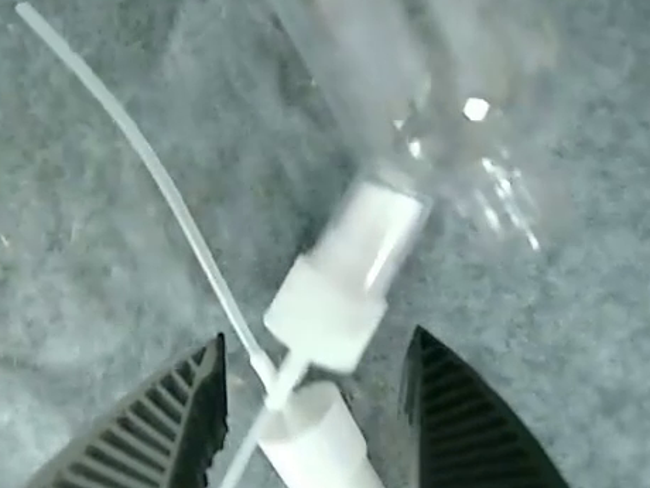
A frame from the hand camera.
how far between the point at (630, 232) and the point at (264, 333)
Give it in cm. 9.0 cm
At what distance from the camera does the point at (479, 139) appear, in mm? 149 mm
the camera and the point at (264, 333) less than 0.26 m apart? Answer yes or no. yes
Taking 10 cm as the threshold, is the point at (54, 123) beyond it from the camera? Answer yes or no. yes
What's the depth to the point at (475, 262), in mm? 155 mm
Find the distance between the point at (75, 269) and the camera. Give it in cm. 16.1 cm
